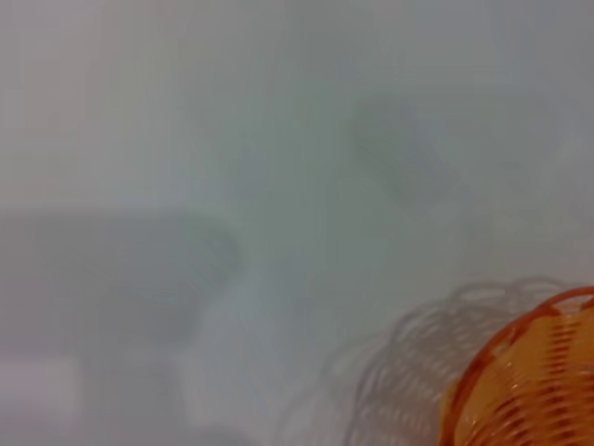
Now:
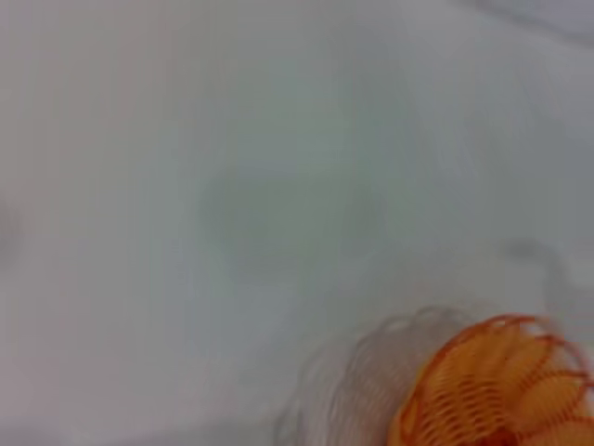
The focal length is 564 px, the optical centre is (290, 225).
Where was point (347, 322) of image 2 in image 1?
[583, 199]
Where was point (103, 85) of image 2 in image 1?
[280, 29]
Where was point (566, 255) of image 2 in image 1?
out of view
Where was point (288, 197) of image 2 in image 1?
[484, 85]
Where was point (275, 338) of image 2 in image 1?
[511, 231]
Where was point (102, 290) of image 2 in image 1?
[337, 220]
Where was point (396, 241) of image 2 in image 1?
out of view
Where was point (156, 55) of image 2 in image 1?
out of view
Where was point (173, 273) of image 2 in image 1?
[393, 190]
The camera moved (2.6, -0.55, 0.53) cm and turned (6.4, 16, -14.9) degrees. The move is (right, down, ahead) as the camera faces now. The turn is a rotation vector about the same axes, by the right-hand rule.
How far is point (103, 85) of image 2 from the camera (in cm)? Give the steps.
Match in image 1: (280, 29)
Lens distortion: small
Corrected for the turn = (280, 29) rotated by (-6.4, -16, 14.9) degrees = (166, 75)
Disparity in x = 166 − 103 = 63 px
Pixels from centre = 166 − 290 = -124 px
Depth = (focal length × move right − pixels from centre × move ahead) ÷ disparity = (564 × 2.6 − (-124) × 0.53) ÷ 63 = (1466.4 − (-65.72)) ÷ 63 = 1532.12 ÷ 63 = 24.3 cm
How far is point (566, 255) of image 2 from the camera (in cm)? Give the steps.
Match in image 1: out of view, so can't triangulate
Depth by eye ≈ 45.8 cm
